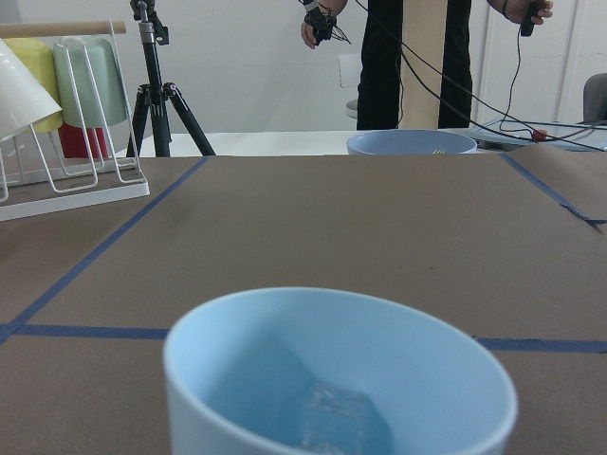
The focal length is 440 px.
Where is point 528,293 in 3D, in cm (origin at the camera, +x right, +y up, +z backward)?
(14.3, -4.0, -28.0)

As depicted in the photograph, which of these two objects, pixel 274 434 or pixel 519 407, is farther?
pixel 519 407

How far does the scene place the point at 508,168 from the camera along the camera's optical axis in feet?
1.717

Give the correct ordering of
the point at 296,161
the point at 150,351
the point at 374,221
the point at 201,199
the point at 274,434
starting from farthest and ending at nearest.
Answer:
the point at 296,161, the point at 201,199, the point at 374,221, the point at 150,351, the point at 274,434

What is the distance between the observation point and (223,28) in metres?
2.242

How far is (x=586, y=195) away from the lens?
431mm

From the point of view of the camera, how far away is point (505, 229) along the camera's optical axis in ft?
1.209

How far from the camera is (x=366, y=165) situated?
0.557 m

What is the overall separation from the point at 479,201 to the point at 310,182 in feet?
0.590

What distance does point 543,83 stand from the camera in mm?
2274

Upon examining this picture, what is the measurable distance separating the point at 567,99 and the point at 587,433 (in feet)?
8.419

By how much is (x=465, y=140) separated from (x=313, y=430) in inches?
24.78

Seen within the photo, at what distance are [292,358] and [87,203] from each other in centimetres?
36.2

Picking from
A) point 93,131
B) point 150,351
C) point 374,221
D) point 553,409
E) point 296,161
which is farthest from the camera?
point 296,161

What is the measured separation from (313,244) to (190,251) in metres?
0.099

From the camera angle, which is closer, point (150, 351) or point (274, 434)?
point (274, 434)

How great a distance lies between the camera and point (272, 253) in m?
0.343

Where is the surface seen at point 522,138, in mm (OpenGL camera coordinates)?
(473, 198, -955)

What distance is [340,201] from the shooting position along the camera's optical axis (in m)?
0.443

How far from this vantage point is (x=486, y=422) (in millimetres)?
146

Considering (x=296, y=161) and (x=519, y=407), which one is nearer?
(x=519, y=407)

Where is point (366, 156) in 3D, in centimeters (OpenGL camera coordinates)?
(8.4, 9.9, -59.3)

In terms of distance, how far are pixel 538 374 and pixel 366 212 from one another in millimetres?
222
